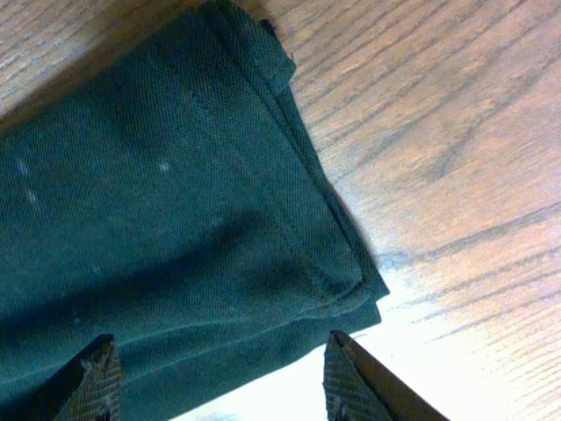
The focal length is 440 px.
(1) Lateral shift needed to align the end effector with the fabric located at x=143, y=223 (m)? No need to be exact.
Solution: Left by 0.03 m.
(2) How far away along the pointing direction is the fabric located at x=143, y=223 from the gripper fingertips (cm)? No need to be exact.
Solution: 8 cm.
